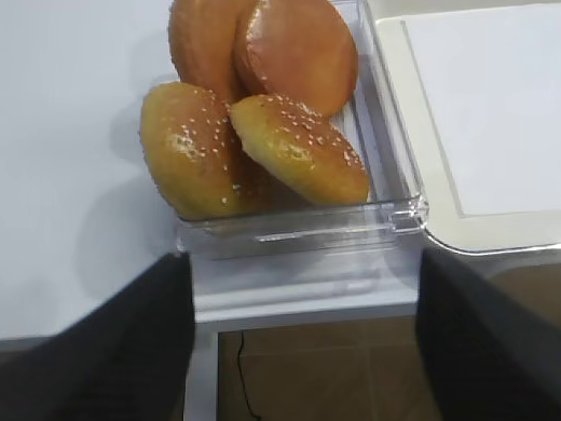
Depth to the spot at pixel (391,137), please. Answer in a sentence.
The spot at pixel (391,137) sits about 33.6 cm away.
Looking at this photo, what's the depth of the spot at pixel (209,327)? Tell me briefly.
Estimated at 30.4 cm.
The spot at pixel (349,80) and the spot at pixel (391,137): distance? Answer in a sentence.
That's roughly 6.0 cm.
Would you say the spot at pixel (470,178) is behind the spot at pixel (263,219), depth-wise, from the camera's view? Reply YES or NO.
YES
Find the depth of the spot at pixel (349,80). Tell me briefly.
36.9 cm.
